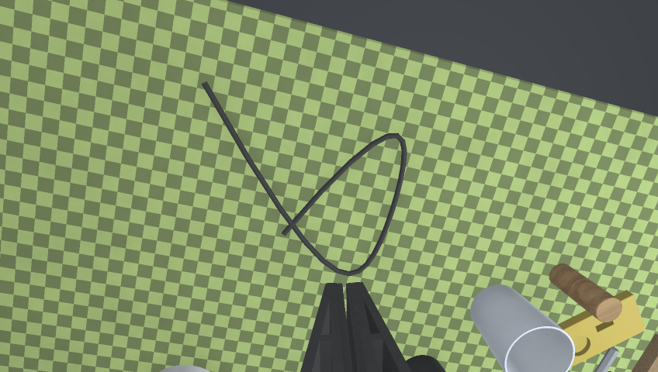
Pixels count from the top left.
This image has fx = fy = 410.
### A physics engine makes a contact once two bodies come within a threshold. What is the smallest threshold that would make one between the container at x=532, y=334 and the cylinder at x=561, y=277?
3.3 centimeters.

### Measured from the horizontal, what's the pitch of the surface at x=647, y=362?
89 deg.

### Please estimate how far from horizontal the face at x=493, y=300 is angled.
86 deg.

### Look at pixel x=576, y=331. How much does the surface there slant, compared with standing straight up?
90 deg.

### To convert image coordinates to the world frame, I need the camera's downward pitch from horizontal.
74 deg.

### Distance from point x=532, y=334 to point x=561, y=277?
6.7 centimeters.

